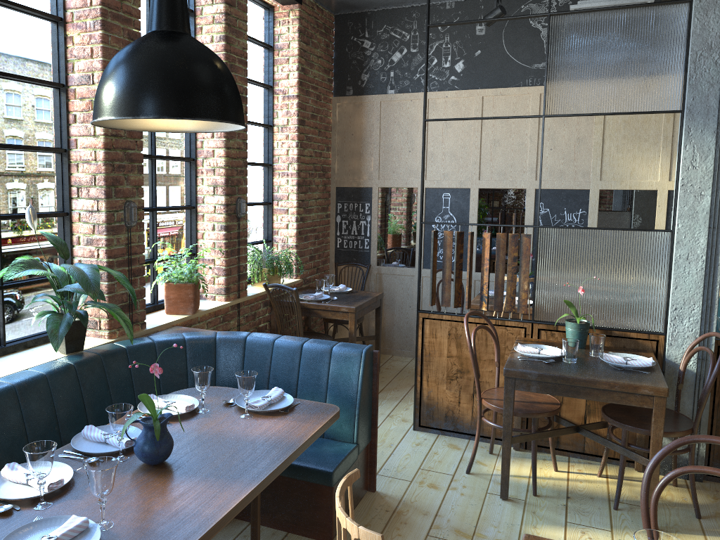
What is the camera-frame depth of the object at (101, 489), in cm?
181.7
